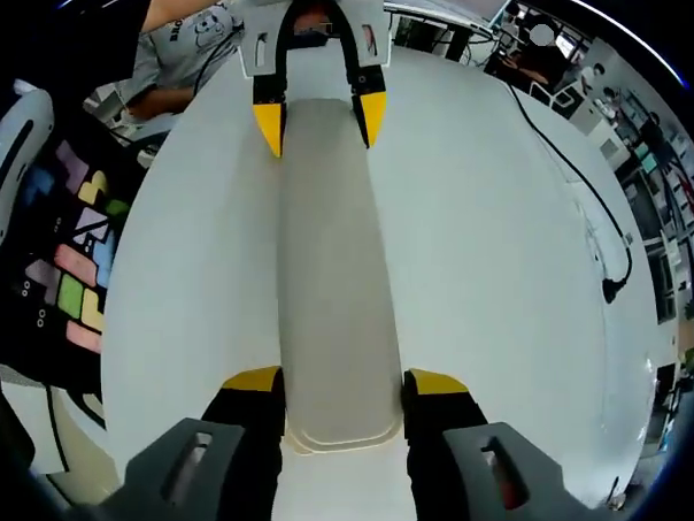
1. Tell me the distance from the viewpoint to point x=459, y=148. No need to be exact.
231 mm.
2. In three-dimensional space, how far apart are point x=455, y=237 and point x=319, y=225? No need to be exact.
121 mm.
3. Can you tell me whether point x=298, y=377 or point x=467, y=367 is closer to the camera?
Point x=298, y=377.
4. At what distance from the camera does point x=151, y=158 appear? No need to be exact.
296 mm.
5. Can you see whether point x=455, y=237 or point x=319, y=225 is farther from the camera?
Point x=455, y=237.
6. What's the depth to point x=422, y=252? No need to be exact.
177 mm.
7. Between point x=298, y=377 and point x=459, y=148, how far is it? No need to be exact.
267 mm.
